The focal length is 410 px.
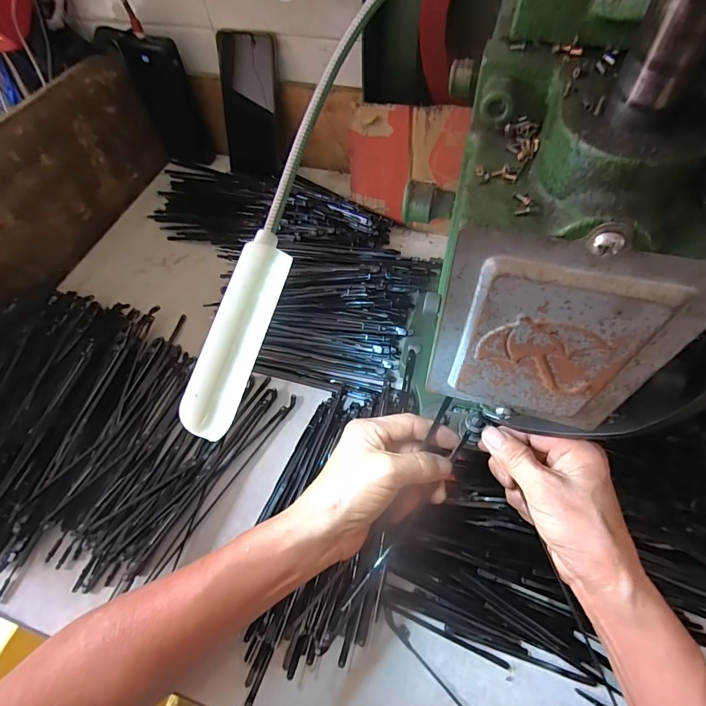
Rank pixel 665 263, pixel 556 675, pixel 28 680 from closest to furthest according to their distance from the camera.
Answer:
pixel 665 263 → pixel 28 680 → pixel 556 675

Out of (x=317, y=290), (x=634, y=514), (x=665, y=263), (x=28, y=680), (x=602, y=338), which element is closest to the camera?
(x=665, y=263)

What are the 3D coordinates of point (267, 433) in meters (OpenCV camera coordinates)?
(-0.078, 0.074, 0.379)

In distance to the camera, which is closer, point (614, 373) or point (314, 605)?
point (614, 373)

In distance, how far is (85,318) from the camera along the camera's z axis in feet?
1.416

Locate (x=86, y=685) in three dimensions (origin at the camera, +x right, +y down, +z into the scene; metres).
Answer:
(-0.142, 0.177, 0.220)

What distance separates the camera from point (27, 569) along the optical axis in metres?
0.325

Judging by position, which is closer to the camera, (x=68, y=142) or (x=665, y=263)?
(x=665, y=263)

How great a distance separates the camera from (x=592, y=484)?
0.248m

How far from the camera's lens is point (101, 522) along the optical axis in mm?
331

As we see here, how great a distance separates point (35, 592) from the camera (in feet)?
1.043

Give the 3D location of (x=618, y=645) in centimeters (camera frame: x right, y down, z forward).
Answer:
(14.8, 16.3, 23.0)

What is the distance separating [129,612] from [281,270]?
0.711 feet

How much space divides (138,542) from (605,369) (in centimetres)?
34.3

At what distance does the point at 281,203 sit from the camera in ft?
0.601

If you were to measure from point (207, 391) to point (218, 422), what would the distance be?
14 mm

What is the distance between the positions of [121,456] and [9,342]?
0.161 m

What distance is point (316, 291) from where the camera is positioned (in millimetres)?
434

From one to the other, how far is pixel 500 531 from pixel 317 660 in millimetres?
158

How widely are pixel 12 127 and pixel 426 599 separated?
0.579 metres

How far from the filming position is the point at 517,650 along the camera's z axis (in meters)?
0.285

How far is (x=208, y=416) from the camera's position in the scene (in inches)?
6.28

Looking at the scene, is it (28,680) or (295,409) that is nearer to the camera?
(28,680)
